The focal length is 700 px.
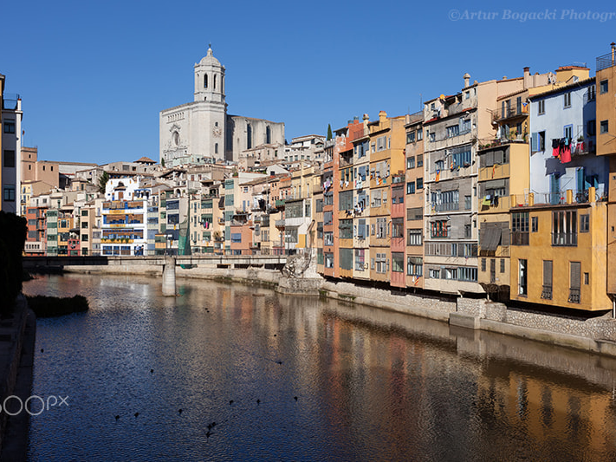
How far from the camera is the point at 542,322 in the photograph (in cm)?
4242

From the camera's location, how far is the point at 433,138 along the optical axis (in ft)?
177

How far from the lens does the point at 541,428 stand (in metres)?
26.8

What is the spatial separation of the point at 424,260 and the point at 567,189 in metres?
14.9

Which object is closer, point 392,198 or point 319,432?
point 319,432

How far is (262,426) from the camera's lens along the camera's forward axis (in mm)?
27405

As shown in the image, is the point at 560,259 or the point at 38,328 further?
the point at 38,328

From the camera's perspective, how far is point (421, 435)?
26.1 meters

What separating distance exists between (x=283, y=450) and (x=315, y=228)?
54657 millimetres

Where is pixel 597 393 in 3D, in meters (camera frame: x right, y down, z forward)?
(13.05, 7.34, 31.41)

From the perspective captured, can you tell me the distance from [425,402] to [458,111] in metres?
26.6

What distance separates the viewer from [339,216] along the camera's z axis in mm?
70689

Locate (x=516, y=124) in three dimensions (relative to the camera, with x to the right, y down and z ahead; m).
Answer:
(13.99, -7.14, 46.66)

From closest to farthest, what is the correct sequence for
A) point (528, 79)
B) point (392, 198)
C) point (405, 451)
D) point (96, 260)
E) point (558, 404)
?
point (405, 451) → point (558, 404) → point (528, 79) → point (392, 198) → point (96, 260)

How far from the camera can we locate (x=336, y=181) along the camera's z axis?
71689 mm

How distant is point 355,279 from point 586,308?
3093cm

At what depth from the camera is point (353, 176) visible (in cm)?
6813

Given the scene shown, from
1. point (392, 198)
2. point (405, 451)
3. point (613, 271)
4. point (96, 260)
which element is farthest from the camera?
point (96, 260)

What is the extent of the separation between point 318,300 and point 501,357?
32.2 metres

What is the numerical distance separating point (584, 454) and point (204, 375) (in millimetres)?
18812

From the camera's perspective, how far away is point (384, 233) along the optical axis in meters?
61.5

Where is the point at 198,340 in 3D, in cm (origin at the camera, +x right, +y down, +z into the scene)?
(-722, 722, 4609)

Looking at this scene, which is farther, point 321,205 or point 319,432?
point 321,205
